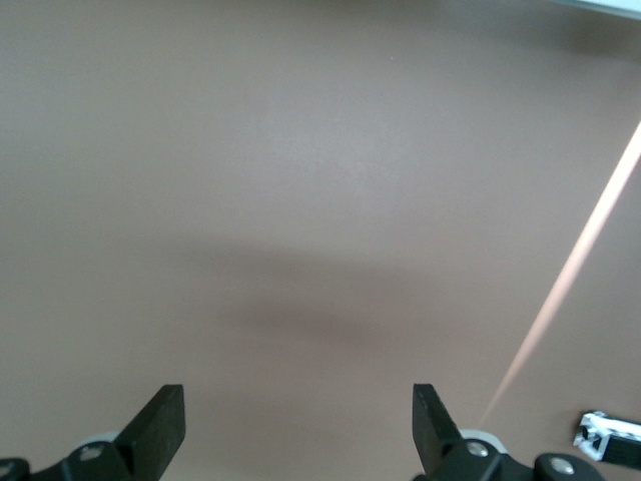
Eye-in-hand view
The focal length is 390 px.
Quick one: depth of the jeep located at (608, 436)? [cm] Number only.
53.5
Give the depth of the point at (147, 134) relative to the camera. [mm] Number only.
505
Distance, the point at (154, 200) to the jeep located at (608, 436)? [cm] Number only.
70.0
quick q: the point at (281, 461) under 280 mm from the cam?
no
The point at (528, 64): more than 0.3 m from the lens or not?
yes
